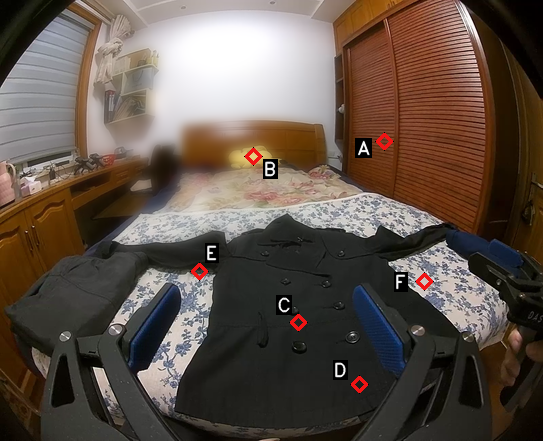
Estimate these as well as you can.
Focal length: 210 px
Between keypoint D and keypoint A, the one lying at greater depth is keypoint A.
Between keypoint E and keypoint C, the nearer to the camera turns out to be keypoint C.
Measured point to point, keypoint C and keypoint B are 156.9 centimeters apart.
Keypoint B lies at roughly 169.0 centimeters from the camera.
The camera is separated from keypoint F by 41.0 centimeters.
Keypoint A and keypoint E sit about 131.5 centimeters from each other.
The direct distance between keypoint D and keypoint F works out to 36.0 centimeters.
